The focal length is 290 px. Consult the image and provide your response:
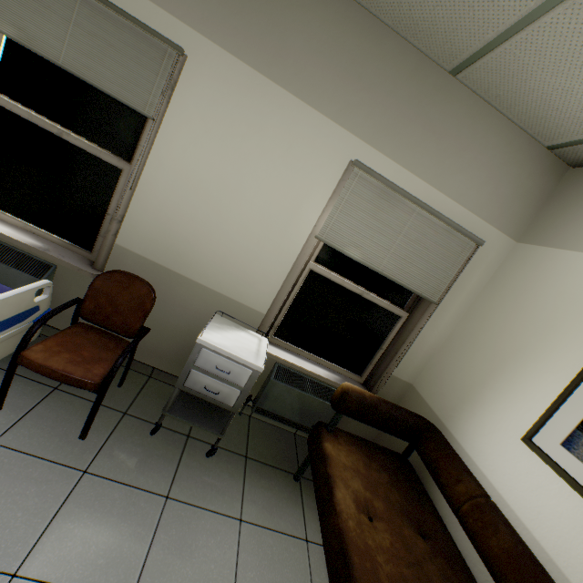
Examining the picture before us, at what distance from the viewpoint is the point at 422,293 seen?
2.59 m

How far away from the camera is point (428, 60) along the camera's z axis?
212 centimetres

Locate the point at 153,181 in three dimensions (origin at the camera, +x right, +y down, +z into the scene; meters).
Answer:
(-1.04, -0.83, 2.21)

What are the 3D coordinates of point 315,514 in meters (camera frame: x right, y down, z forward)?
(0.18, 1.71, 2.23)

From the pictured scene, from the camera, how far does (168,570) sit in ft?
4.91

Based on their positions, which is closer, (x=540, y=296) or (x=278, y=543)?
(x=278, y=543)

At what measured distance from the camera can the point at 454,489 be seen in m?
1.88

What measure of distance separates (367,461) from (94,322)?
227 cm

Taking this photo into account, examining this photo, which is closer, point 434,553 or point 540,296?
point 434,553

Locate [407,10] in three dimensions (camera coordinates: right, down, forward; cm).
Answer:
(72, -175, 182)

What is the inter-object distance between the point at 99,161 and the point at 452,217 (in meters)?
2.87

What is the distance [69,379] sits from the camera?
1.70 meters

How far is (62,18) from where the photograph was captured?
1.86 metres

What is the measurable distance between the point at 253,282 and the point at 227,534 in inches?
67.5

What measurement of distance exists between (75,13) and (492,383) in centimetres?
380

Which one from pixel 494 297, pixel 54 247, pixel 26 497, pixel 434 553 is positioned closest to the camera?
pixel 26 497

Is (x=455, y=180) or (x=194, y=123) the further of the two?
(x=455, y=180)

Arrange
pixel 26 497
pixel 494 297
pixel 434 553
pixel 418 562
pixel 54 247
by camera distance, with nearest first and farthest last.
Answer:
1. pixel 26 497
2. pixel 418 562
3. pixel 434 553
4. pixel 54 247
5. pixel 494 297

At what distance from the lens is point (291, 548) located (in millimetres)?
1906

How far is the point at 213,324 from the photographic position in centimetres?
221

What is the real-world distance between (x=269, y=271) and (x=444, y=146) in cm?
171

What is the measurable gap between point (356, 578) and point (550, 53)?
2.89m

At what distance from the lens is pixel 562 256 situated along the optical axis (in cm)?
213
